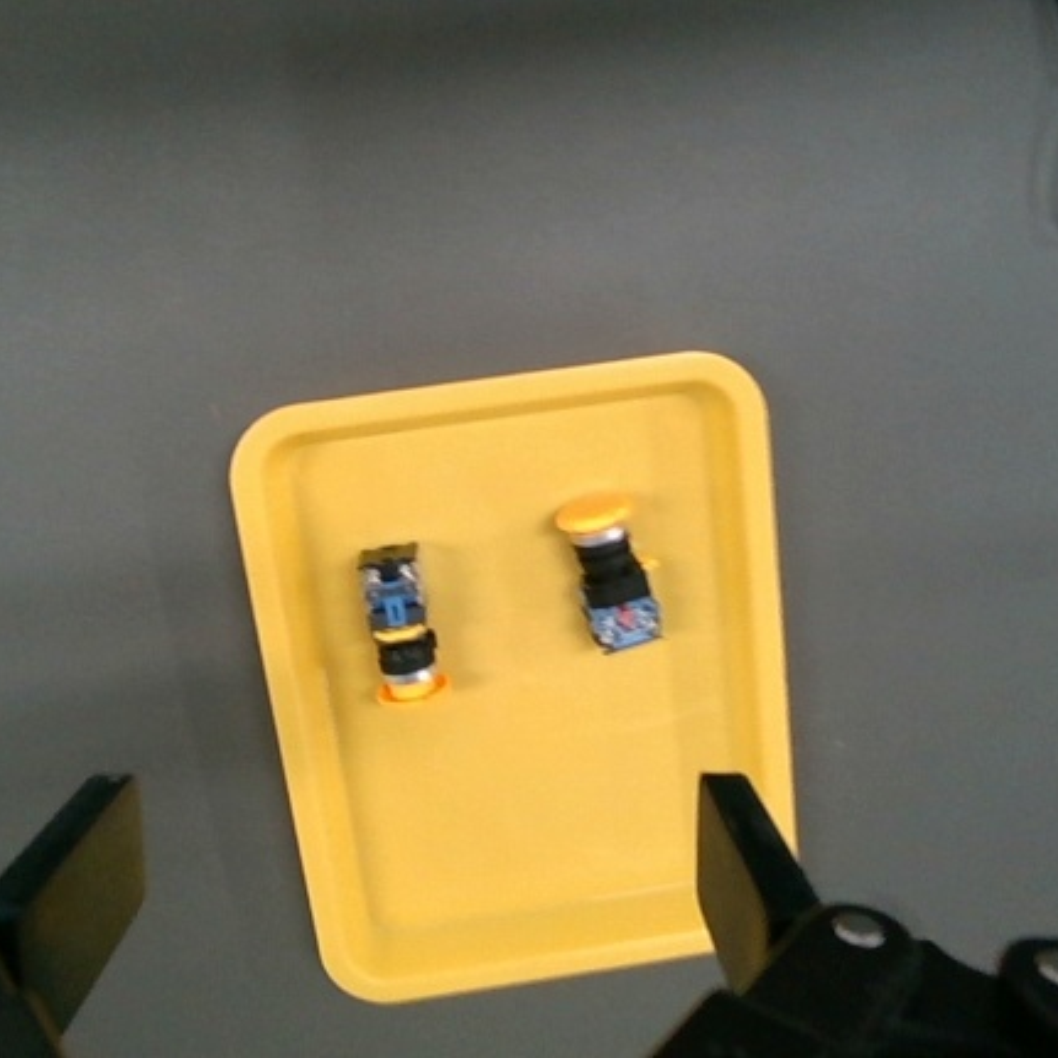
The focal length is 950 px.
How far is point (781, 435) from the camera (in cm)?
50.4
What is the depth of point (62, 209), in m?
0.47
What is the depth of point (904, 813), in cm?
55.0
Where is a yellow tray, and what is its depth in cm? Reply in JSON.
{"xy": [497, 826], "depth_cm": 53.7}
